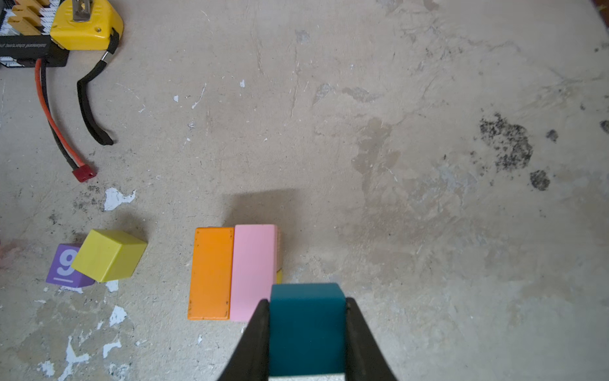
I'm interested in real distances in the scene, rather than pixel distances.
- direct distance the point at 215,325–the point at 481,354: 22.2 cm
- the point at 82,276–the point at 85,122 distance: 14.1 cm
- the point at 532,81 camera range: 23.3 cm
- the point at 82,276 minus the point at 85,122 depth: -3.7 cm
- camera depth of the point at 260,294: 15.0 cm
